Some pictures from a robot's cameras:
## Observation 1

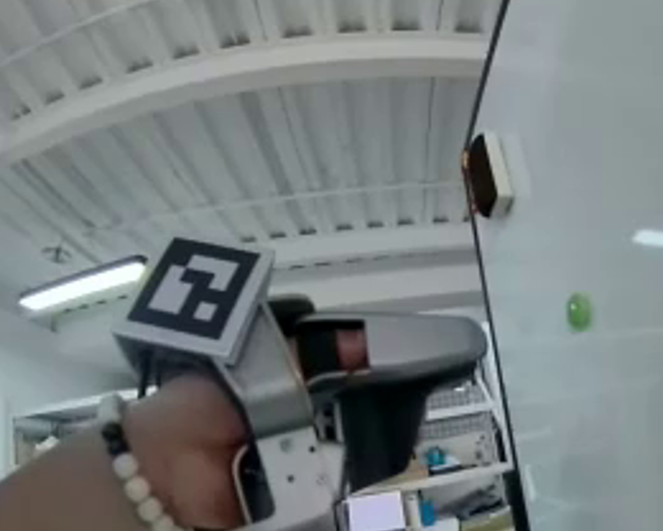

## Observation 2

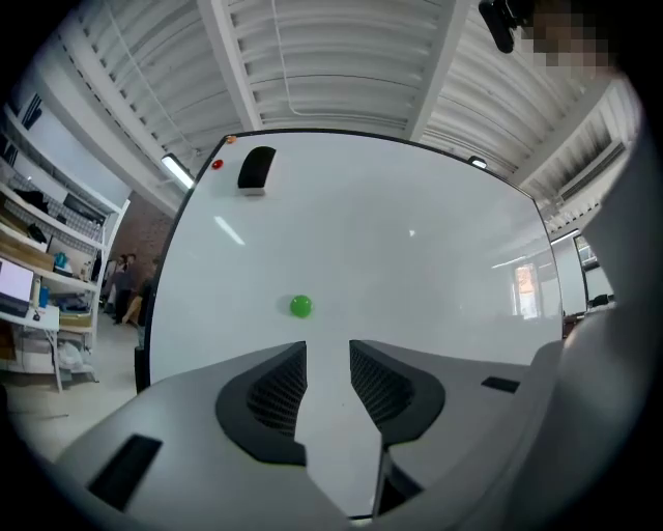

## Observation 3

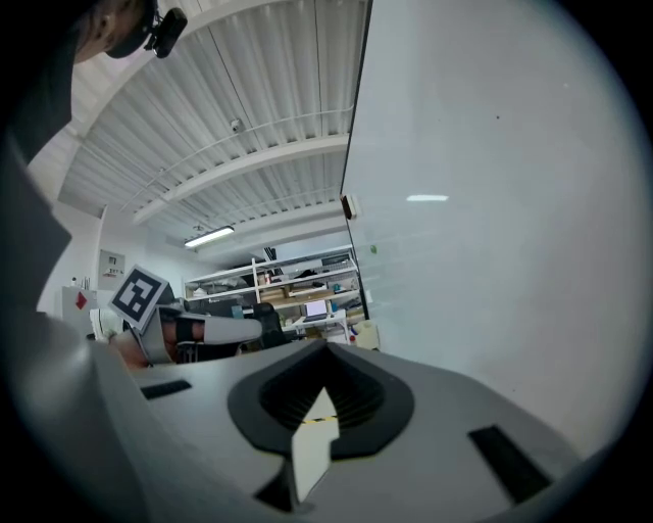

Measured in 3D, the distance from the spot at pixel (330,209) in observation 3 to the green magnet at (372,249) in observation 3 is 293.6 centimeters.
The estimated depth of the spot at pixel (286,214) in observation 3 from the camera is 325.9 centimeters.
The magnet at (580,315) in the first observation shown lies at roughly 27.0 centimeters from the camera.
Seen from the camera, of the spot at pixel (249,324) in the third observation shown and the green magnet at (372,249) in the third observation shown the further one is the green magnet at (372,249) in the third observation shown.
